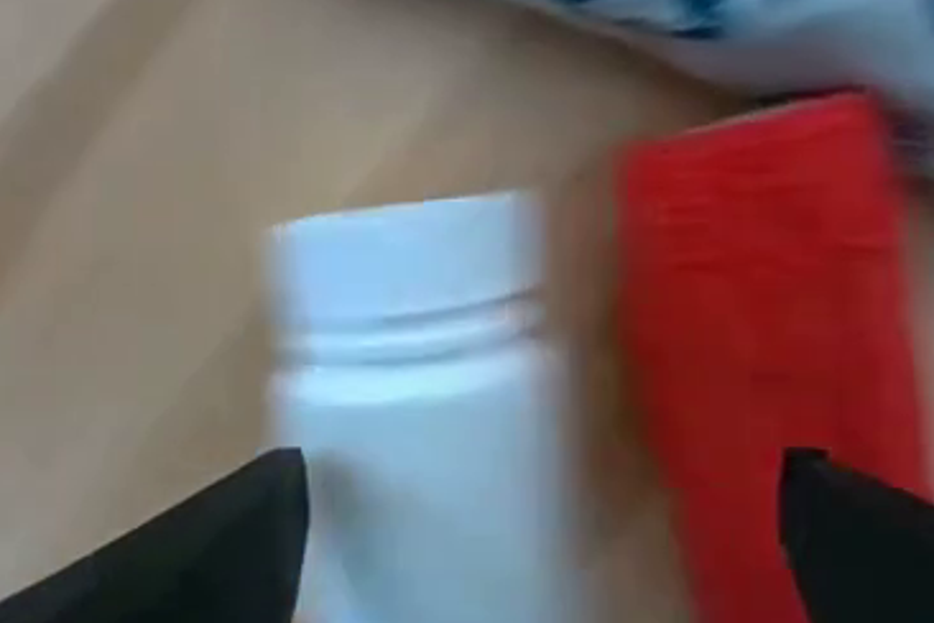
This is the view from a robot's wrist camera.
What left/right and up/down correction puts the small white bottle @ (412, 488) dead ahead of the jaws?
Left by 2 cm; down by 1 cm.

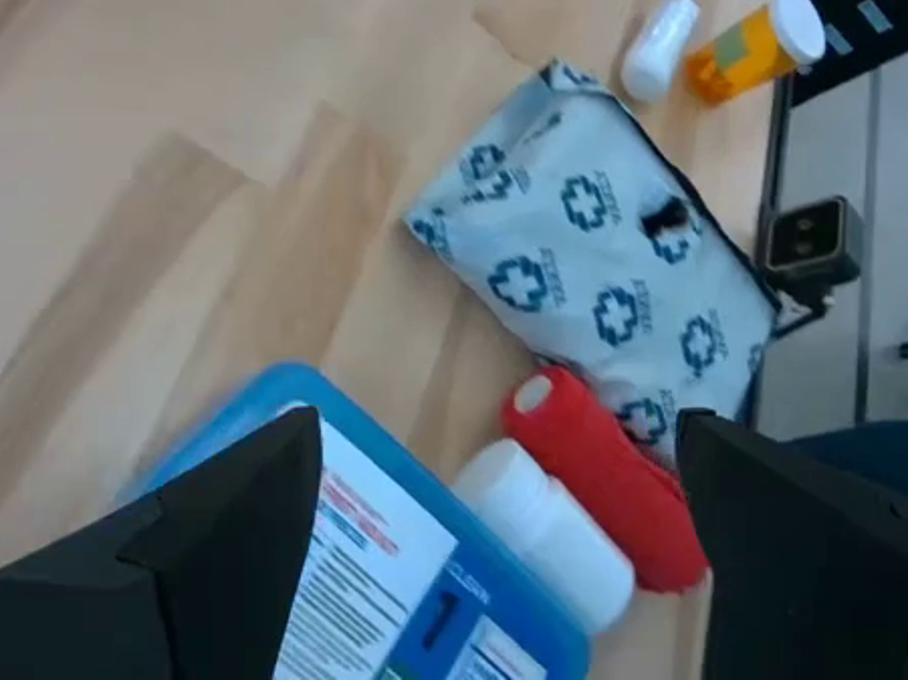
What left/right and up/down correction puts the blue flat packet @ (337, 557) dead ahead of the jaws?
Left by 4 cm; down by 8 cm.

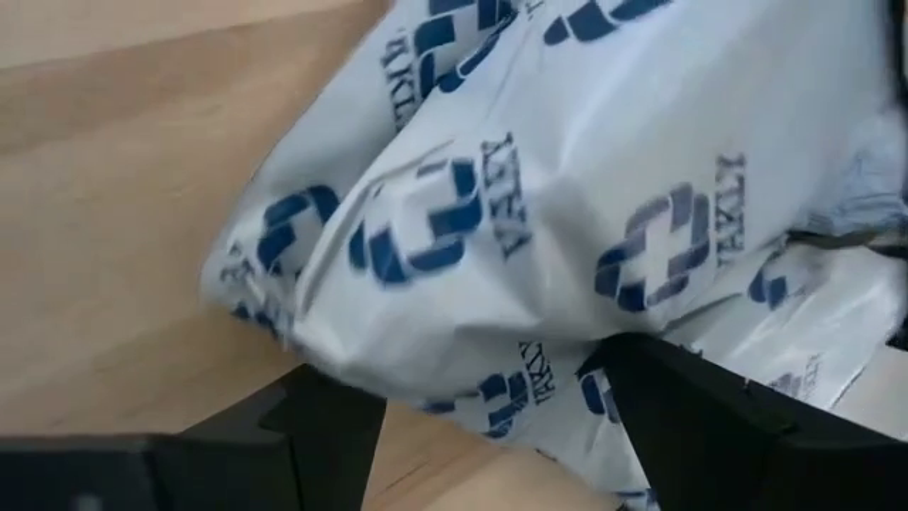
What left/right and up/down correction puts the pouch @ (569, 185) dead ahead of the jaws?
Right by 1 cm; up by 4 cm.

